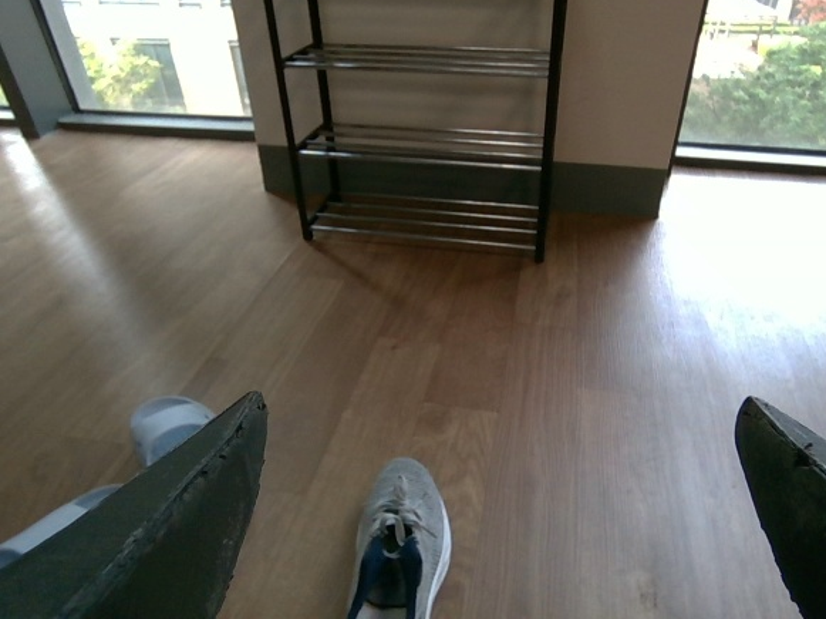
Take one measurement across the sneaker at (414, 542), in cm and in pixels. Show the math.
Physical size ≈ 9.9 cm
Edges: (357, 535), (450, 547)
Size in the image = √((450 − 357)² + (547 − 535)²) = 94 px
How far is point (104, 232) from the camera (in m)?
1.248
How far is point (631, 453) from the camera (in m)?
0.730
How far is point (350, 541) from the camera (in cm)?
63.9
